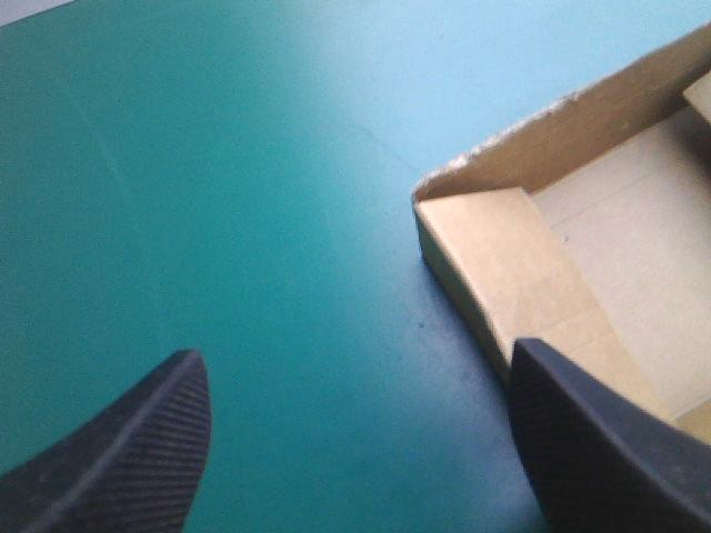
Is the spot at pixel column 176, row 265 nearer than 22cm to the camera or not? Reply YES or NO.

NO

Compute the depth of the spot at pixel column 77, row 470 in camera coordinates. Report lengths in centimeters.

~7.4cm

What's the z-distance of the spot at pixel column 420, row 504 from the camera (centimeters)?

~35.8cm

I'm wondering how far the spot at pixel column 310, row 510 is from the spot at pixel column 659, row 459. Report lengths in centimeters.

~33.9cm

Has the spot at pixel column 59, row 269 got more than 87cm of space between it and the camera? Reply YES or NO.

NO

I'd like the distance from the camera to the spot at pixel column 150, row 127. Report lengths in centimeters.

~48.6cm

